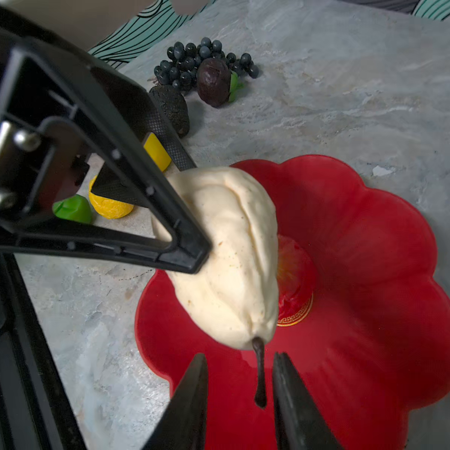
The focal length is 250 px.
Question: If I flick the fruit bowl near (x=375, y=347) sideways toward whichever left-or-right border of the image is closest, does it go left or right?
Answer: right

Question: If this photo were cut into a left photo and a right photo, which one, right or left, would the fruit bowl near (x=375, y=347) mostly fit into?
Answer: right

